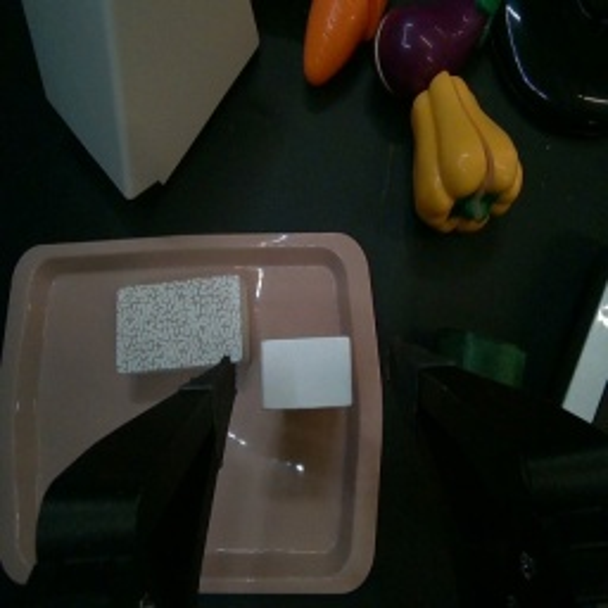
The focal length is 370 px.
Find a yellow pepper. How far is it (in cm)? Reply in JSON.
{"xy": [464, 155], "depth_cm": 16.0}
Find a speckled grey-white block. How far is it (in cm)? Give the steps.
Position in the image: (176, 321)
Edge pixels: (118, 330), (241, 318)
Apparent size = sqrt((241 - 118)**2 + (330 - 318)**2) = 124 px
Physical size ~ 6.1 cm
Depth = focal length * physical size / apparent size = 370 * 6.1 / 124 = 18.2 cm
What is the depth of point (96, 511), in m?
0.069
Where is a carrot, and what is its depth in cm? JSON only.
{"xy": [345, 29], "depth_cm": 18.9}
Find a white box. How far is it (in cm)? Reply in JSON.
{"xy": [143, 86], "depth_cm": 16.8}
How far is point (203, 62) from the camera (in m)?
0.186
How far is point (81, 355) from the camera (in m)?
0.203
